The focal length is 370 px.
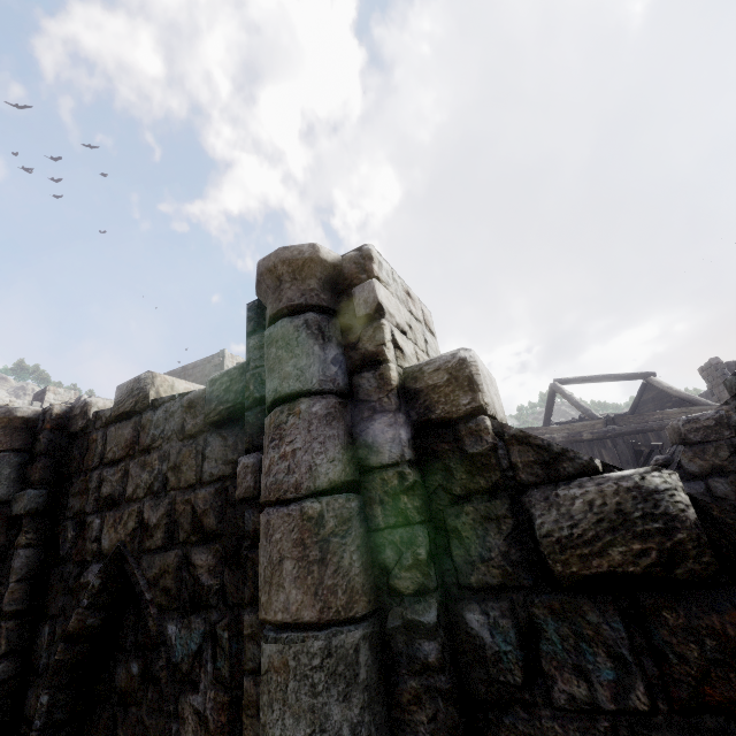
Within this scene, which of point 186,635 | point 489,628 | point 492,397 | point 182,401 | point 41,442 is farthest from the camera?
point 41,442

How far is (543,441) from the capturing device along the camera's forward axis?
2029 mm

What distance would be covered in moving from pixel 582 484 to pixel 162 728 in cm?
382

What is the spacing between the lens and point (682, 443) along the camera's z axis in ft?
18.3

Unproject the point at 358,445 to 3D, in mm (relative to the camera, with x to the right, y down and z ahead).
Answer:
(-61, 486, 2303)

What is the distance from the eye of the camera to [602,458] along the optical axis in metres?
15.2

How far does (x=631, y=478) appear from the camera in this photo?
1750mm

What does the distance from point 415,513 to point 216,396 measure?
2.18 meters

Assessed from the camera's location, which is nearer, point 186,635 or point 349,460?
point 349,460

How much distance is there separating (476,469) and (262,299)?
201 cm

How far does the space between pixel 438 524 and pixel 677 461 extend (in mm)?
5450

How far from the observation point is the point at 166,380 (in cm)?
429

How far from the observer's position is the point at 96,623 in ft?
11.6

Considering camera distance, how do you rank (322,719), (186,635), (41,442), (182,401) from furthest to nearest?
(41,442), (182,401), (186,635), (322,719)

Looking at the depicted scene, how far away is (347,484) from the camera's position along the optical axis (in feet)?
7.06

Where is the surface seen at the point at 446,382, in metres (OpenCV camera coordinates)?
(0.50, 0.09, 2.34)

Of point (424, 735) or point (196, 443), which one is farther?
point (196, 443)

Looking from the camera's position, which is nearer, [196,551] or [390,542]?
[390,542]

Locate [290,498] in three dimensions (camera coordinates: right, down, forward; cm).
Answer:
(-44, 74, 209)

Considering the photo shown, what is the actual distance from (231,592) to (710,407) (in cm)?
1957

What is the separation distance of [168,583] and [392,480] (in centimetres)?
236

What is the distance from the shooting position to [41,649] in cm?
369

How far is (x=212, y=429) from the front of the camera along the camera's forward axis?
3393 millimetres
